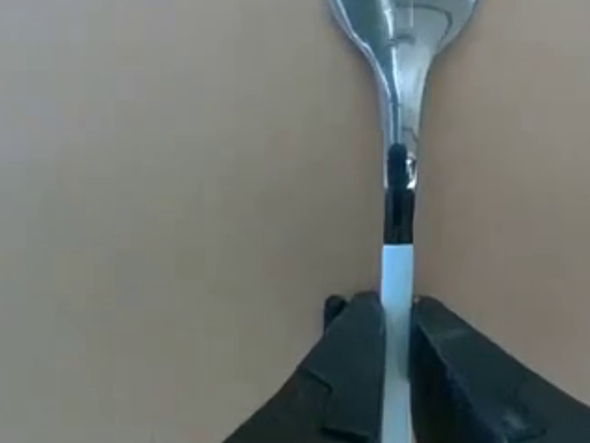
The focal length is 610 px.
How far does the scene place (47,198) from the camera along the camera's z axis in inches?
4.51

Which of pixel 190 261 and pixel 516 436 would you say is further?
pixel 190 261

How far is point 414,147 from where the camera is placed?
10.4 centimetres

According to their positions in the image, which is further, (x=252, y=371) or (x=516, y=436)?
(x=252, y=371)

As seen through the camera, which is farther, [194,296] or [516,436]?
[194,296]

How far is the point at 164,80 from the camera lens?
109 millimetres

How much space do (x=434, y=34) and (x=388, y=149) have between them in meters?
0.021

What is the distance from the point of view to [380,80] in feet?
0.337

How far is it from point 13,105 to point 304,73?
0.167 feet

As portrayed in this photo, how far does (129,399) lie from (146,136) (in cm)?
5.1

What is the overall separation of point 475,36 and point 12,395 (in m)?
0.111

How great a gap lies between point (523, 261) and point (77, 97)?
0.088 meters

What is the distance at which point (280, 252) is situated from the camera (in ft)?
0.378

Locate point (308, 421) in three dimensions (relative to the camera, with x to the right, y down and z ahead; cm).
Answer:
(0.1, 2.1, 6.2)

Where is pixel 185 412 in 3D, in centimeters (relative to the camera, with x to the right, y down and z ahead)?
(-2.1, 3.8, 12.1)

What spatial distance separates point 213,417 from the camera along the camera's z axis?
12.1 cm

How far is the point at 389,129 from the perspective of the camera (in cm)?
10.4

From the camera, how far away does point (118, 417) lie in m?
0.122

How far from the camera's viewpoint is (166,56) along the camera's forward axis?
108mm

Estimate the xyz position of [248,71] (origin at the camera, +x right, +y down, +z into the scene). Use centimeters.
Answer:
(-0.8, -2.6, 10.8)

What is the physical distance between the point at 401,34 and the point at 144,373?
80mm
